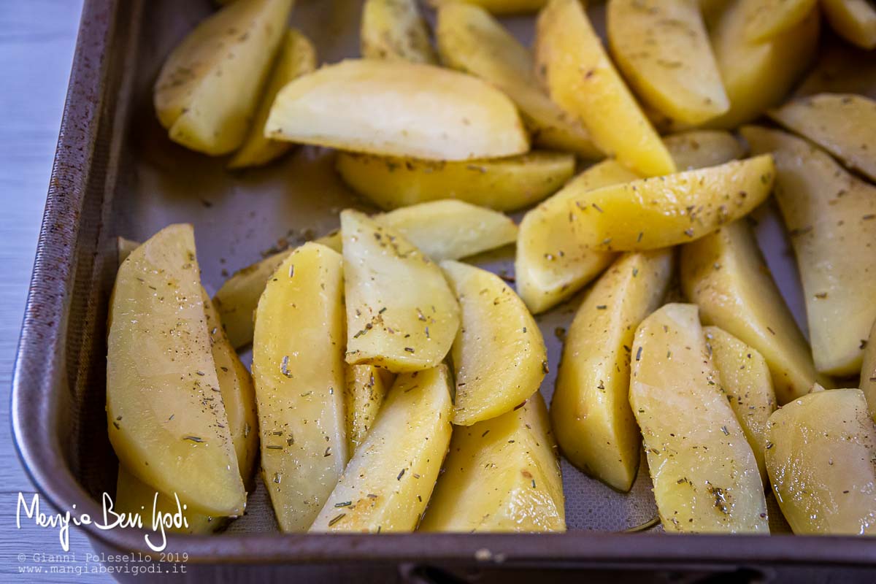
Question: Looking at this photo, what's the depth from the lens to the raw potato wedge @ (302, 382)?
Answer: 28.9 centimetres.

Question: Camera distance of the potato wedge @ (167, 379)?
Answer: 27.7 centimetres.

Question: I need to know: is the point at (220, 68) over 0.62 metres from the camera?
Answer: No.

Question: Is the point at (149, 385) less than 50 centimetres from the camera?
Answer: Yes.

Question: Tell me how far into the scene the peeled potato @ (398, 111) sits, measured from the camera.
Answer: 35.0 centimetres.

